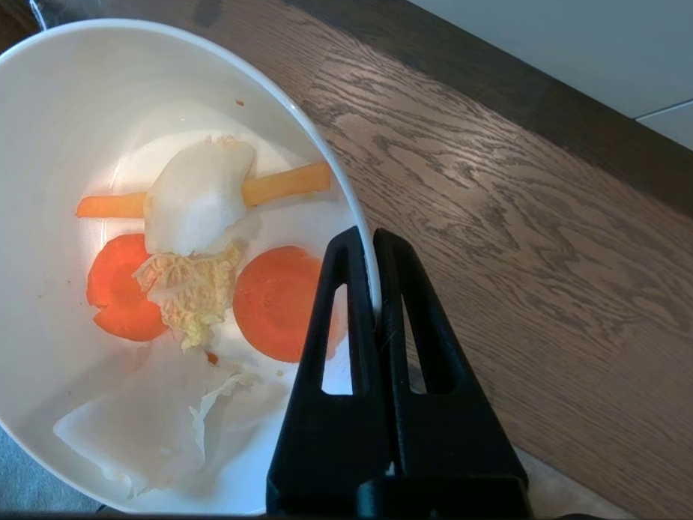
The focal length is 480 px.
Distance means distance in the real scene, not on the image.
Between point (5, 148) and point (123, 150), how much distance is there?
3.1 centimetres

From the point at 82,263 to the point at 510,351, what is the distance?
708 mm

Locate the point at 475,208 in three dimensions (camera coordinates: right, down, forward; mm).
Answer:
(195, -77, 738)

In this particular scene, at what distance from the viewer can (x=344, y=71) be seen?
0.729 m

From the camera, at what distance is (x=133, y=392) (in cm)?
15.0

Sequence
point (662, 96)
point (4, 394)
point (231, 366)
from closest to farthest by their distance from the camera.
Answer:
1. point (4, 394)
2. point (231, 366)
3. point (662, 96)

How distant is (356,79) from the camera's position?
72.9cm

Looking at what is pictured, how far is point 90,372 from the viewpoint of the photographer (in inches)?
5.98

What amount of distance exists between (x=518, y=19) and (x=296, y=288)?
19.38 inches

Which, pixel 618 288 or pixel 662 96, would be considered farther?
pixel 618 288

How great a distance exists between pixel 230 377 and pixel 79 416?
0.045 m

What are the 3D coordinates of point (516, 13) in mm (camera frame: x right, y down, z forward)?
(174, -253, 500)

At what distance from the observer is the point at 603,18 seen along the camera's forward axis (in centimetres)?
42.9

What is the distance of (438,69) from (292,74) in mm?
219

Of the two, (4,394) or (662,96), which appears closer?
(4,394)

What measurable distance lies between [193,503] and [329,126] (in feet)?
2.167

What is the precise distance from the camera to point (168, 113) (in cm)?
13.6

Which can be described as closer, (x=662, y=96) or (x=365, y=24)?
(x=662, y=96)

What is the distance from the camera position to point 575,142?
2.342ft

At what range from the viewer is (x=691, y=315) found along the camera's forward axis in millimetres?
727

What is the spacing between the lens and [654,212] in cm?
71.4

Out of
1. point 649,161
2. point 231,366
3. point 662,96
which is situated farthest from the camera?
point 649,161

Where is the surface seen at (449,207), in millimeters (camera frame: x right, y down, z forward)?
(156, -79, 741)
